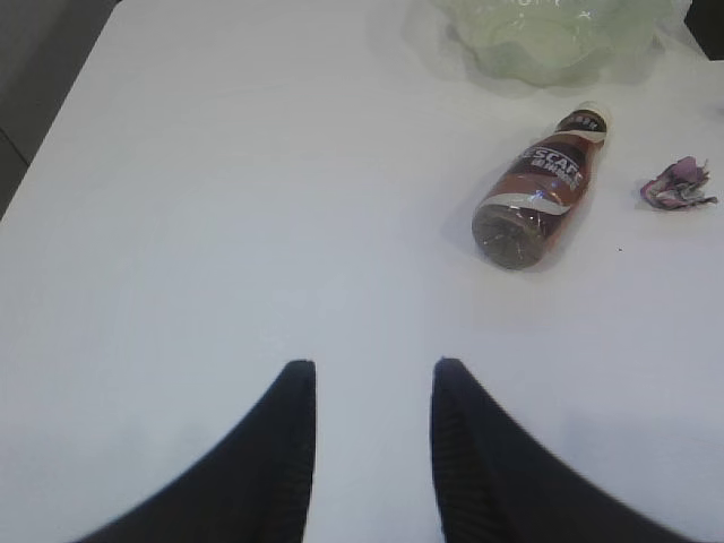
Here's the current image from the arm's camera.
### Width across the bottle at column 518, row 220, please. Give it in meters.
0.052 m.

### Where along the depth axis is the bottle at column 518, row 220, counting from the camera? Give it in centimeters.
36.6 cm.

